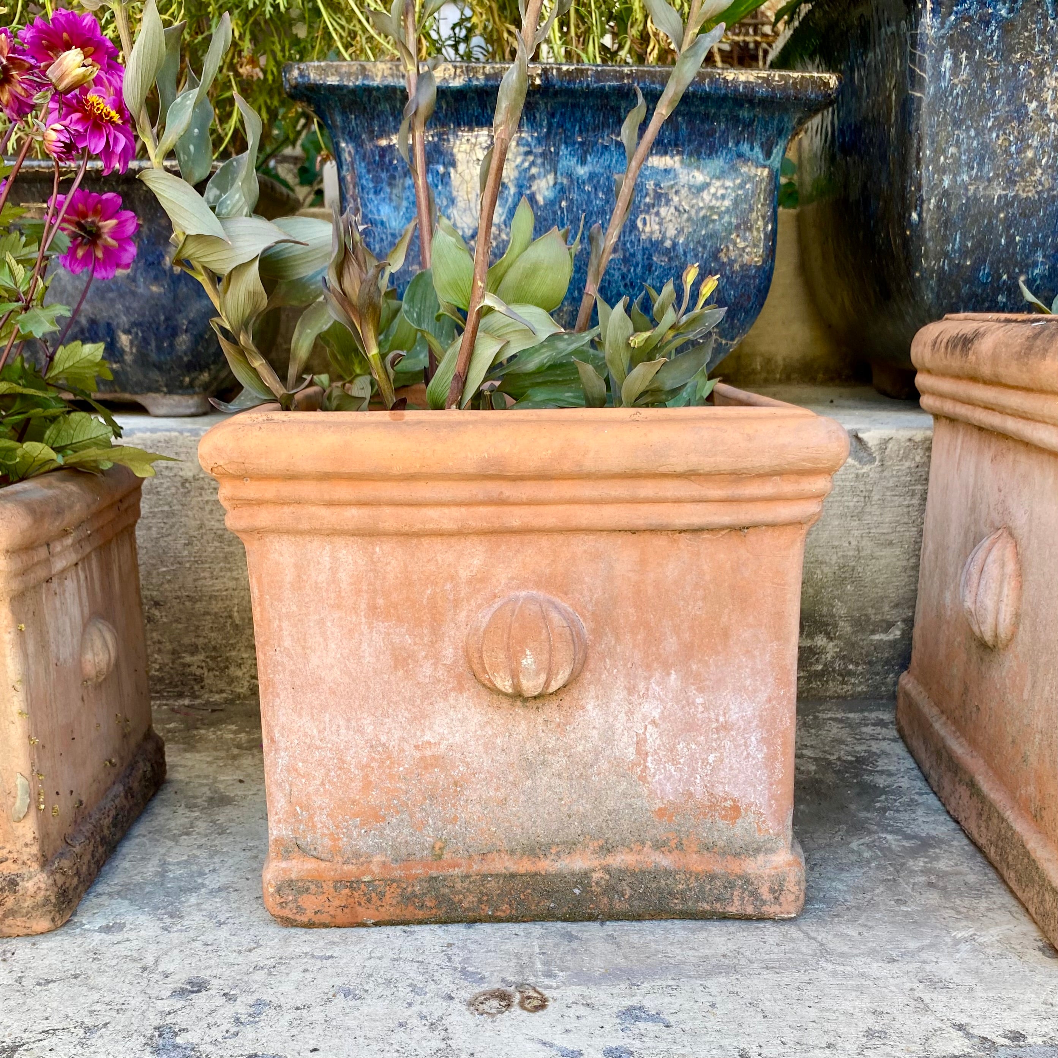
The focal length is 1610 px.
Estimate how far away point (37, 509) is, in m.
1.040
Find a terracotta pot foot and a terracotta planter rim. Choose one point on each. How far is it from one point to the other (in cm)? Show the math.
Terracotta pot foot: at (534, 891), depth ≈ 105.6 cm
Terracotta planter rim: at (516, 454), depth ≈ 98.4 cm
Offset in the image plane ≈ 28.3 cm
Depth offset = 105.6 - 98.4 = 7.2 cm
Straight-line distance = √(offset in the image plane² + depth offset²) = √(28.3² + 7.2²) = 29.2 cm
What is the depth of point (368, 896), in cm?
105.2
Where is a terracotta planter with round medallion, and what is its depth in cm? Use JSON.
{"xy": [527, 655], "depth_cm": 101.4}
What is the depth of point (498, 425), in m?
0.985
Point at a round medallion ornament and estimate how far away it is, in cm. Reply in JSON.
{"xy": [527, 645], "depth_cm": 101.3}
